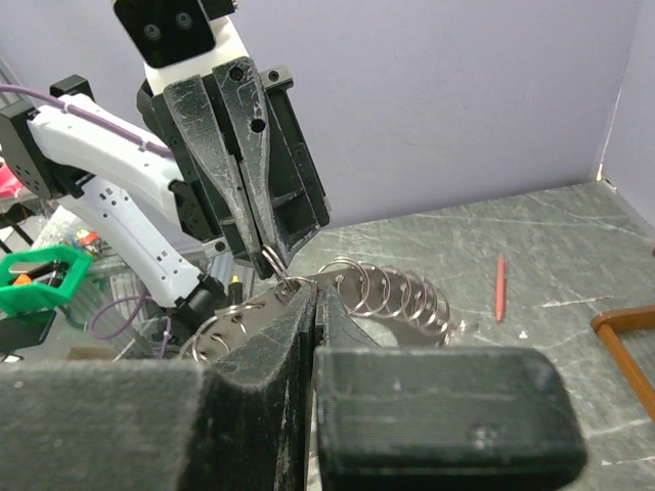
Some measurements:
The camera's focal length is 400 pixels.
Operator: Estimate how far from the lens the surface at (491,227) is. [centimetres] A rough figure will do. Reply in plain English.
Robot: Approximately 77cm.
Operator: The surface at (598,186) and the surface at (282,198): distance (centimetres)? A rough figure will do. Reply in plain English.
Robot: About 80cm, straight-line.
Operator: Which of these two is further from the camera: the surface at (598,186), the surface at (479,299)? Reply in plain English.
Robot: The surface at (598,186) is further away.
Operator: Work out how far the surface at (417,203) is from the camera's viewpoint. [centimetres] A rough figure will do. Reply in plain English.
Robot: Around 87cm.
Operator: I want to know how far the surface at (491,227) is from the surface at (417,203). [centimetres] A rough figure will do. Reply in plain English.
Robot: Somewhere around 17cm.
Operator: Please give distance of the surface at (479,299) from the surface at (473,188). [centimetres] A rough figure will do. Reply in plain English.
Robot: Looks like 29cm.
